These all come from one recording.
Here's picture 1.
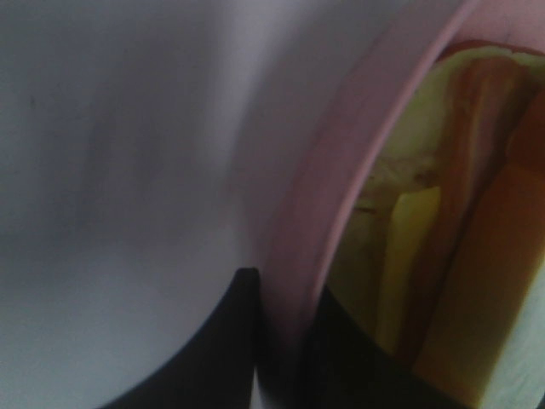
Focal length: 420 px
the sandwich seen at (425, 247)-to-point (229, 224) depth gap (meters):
0.058
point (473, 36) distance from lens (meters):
0.119
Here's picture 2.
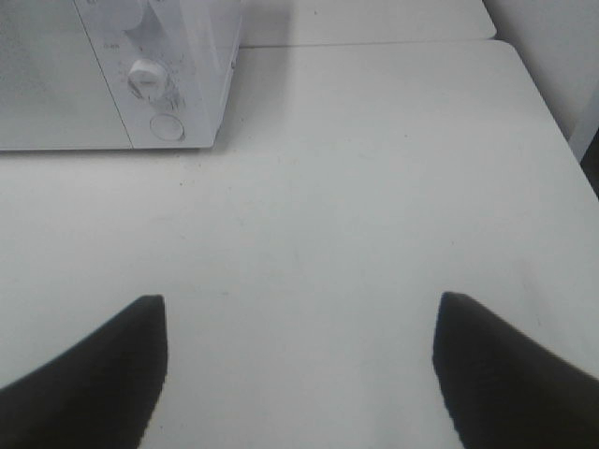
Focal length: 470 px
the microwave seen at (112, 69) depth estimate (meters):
0.466
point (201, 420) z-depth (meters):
0.348
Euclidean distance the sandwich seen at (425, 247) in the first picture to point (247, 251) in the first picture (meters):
0.081
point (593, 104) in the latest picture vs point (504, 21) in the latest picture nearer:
point (593, 104) in the latest picture
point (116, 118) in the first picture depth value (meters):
0.137
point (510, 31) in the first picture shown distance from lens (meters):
0.125
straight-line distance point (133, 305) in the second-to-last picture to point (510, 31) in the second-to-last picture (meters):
0.150
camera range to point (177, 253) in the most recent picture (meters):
0.459
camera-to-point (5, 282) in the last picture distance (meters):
0.446
